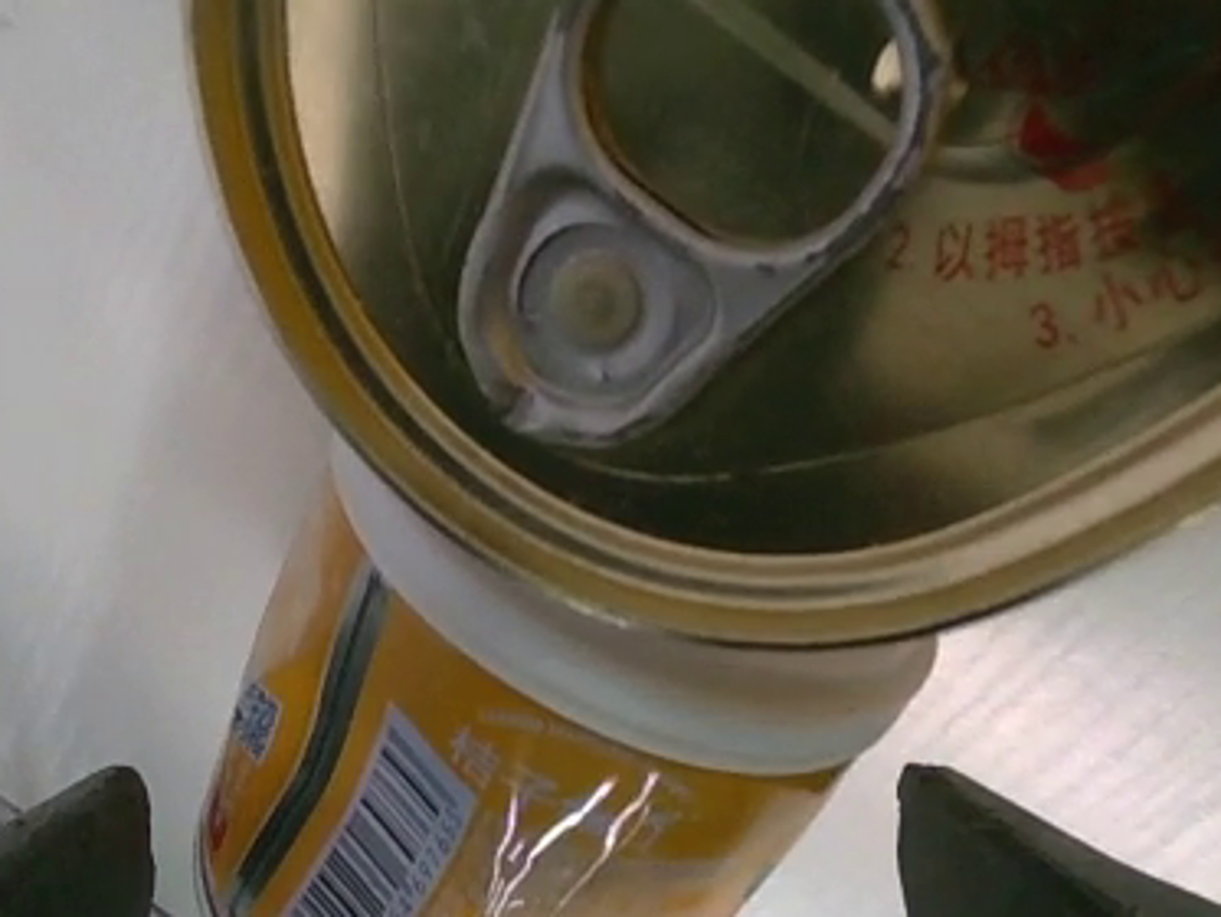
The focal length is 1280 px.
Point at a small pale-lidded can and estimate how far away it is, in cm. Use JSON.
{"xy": [499, 804], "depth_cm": 11.9}
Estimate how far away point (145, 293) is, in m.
0.181
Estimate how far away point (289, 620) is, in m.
0.136
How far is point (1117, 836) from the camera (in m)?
0.175
